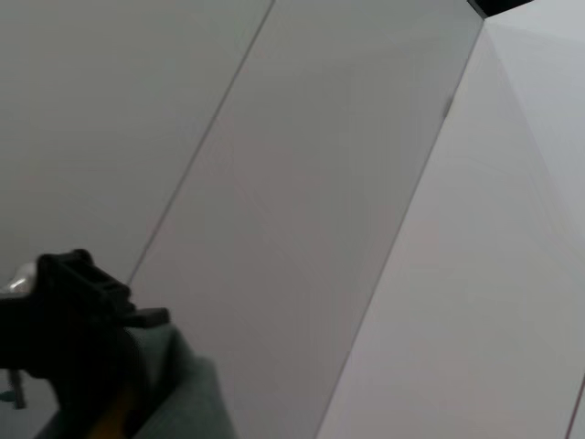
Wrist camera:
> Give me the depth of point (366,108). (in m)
~0.946 m
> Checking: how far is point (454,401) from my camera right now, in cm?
~75.0 cm
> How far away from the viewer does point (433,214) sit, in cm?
~96.0 cm
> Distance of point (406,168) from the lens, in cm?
~101.0 cm
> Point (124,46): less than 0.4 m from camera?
no
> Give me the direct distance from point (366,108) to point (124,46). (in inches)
~16.1 in
